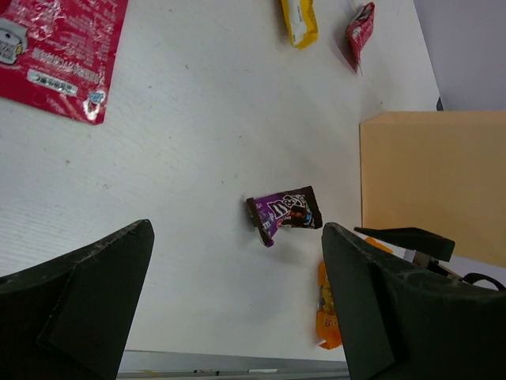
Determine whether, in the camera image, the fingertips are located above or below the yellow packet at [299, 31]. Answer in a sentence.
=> In the camera image, the fingertips are below the yellow packet at [299, 31].
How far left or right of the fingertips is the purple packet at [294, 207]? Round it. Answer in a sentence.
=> Centering the tool tip on the purple packet at [294, 207] calls for a sideways translation of 7 cm right.
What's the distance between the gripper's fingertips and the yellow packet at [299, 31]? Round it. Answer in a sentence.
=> The distance separating the yellow packet at [299, 31] from the fingertips is 29 cm.
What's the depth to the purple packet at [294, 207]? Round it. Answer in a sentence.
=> The camera depth at the purple packet at [294, 207] is 40 cm.
